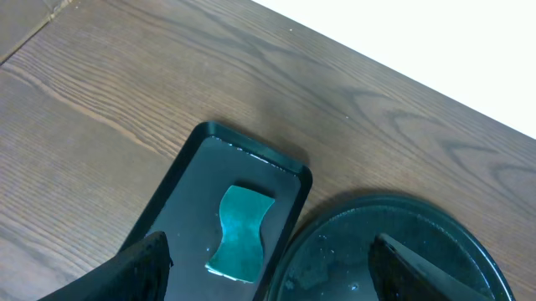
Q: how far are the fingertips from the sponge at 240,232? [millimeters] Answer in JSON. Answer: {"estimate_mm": 284}
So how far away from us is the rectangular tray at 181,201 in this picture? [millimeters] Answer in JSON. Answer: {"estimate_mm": 396}
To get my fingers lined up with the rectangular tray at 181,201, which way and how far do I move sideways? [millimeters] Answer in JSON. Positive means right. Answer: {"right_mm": -129}
